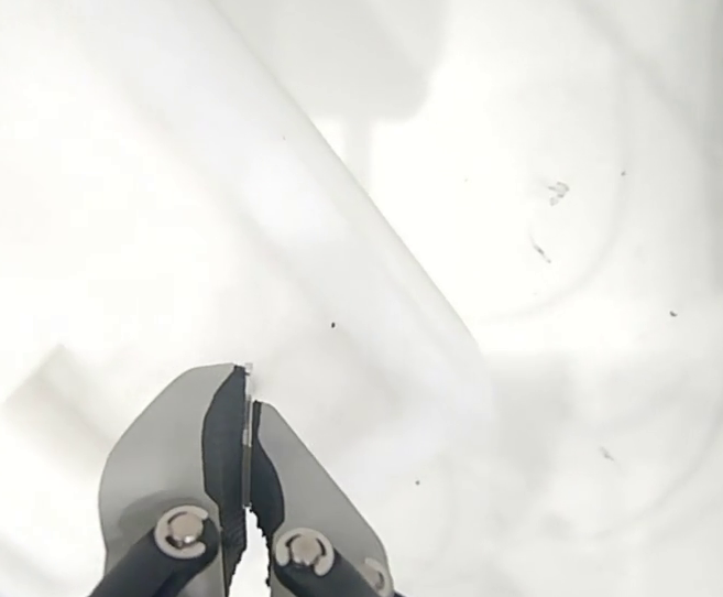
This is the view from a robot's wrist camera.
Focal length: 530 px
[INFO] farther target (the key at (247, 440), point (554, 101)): point (554, 101)
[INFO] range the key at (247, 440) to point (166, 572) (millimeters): 48
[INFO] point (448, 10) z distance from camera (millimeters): 146
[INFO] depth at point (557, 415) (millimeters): 181
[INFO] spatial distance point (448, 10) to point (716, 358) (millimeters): 122
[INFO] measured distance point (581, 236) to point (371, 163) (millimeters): 60
